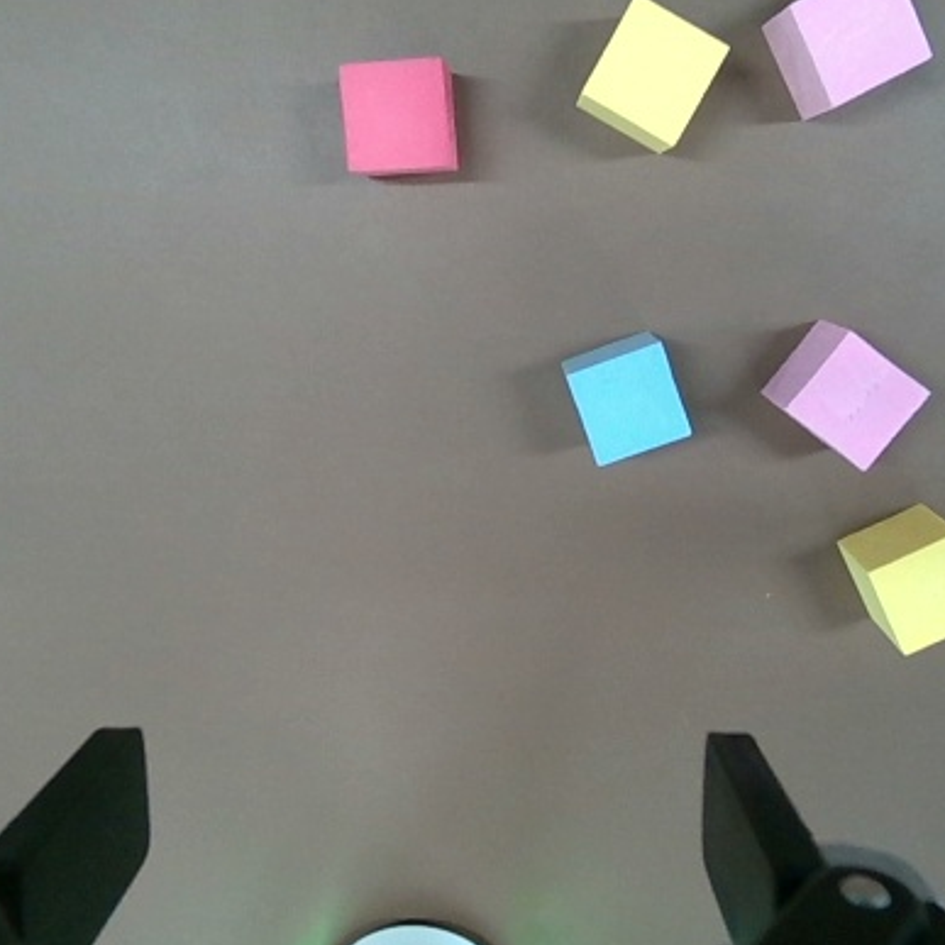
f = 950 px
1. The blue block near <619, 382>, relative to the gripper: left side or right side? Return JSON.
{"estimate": "right"}
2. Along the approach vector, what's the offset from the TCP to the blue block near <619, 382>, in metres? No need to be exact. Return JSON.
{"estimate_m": 0.40}
